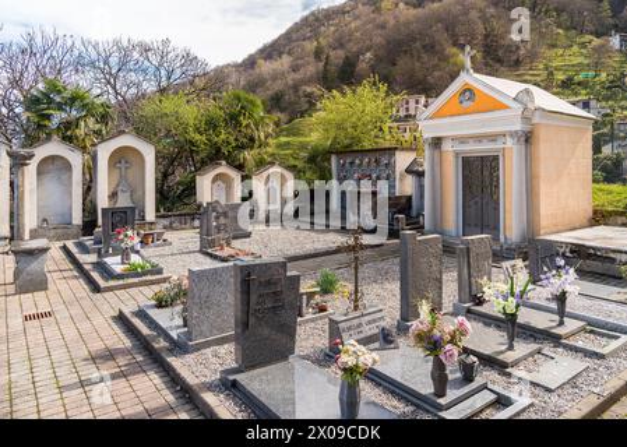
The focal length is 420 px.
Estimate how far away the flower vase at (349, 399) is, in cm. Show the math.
Opposite edges: (348, 380), (348, 419)
Physical span ≈ 37.1 cm
Span in pixels = 419 − 380 = 39 px
Distance from the camera = focal length × physical span ÷ span in pixels = 420 × 37.1 ÷ 39 = 399.5 cm
